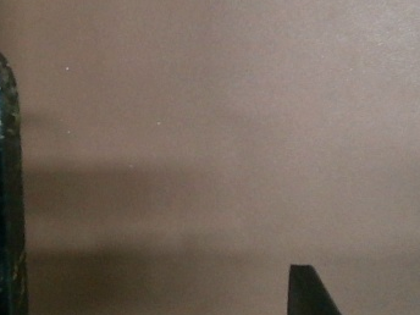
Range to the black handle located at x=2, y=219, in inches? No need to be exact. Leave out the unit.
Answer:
5
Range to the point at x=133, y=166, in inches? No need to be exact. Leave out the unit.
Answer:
11
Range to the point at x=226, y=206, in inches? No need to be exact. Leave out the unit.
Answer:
11
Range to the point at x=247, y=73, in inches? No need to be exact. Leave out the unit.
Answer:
11
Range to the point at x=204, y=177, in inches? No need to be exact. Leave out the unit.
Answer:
11
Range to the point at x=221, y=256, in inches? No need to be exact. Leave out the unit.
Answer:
11
